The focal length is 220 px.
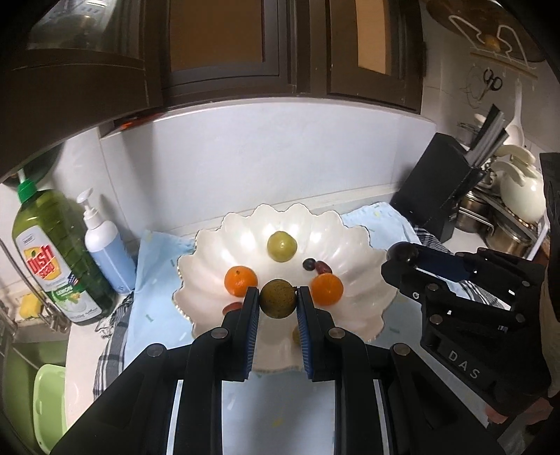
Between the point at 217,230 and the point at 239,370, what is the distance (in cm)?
29.0

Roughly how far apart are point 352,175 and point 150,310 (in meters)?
0.464

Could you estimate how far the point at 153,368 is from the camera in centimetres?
5.5

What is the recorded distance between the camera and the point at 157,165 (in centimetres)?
27.4

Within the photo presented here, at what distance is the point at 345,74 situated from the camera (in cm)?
34.5

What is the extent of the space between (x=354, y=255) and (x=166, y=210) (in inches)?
12.29

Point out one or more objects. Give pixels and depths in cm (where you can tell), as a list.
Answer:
- brownish-green speckled round fruit (278, 298): 11.2 cm
- dark plum (403, 252): 13.9 cm
- green dish soap bottle (53, 256)
- black knife block (445, 182): 32.2 cm
- white pump bottle (105, 245): 23.4 cm
- green fruit (282, 247): 33.1 cm

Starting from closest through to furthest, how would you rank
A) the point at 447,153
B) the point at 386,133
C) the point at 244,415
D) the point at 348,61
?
the point at 244,415, the point at 447,153, the point at 348,61, the point at 386,133

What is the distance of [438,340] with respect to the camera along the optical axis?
68mm

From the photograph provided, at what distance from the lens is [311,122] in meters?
0.328

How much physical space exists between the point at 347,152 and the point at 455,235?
364 mm

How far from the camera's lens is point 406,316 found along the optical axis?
0.262 meters

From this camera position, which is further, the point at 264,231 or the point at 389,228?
the point at 389,228

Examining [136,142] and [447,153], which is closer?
[136,142]

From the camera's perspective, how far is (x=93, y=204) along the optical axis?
252 millimetres

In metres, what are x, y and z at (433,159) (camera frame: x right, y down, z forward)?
(0.318, -0.159, 0.332)

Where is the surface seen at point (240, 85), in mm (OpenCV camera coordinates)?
(-77, -317, 363)

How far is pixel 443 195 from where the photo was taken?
13.18 inches
